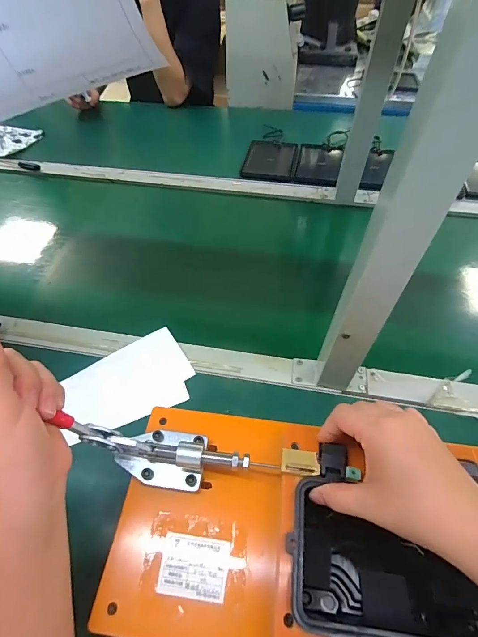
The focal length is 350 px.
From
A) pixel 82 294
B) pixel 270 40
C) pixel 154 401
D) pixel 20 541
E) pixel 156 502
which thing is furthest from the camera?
pixel 270 40

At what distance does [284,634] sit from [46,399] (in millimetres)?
234

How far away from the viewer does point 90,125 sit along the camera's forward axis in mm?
1112

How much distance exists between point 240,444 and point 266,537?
0.08 m

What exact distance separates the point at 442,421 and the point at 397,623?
0.23 metres

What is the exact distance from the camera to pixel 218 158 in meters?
1.14

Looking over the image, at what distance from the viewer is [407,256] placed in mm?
288

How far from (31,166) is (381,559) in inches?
38.47

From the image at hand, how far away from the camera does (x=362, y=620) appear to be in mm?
295

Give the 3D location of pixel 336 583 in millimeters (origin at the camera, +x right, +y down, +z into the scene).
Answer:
(87, 237, 313)

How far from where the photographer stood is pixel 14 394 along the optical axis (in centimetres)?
22.2

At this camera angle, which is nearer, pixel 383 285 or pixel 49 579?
pixel 49 579

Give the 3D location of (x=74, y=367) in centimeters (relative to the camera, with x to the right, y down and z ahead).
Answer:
(-22.9, 6.8, 48.8)

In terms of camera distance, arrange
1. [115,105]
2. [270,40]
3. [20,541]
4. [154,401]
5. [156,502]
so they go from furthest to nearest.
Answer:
[115,105]
[270,40]
[154,401]
[156,502]
[20,541]

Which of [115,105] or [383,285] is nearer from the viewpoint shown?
[383,285]

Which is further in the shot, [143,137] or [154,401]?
[143,137]

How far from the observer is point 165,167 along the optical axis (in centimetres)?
119.4

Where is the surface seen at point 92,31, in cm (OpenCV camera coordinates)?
(-9.9, -19.5, 23.7)

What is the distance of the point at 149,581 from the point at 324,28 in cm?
144.9

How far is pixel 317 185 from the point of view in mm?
754

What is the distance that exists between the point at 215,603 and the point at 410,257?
0.31 m

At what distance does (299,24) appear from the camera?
112.4 centimetres

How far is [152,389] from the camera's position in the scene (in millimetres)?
460
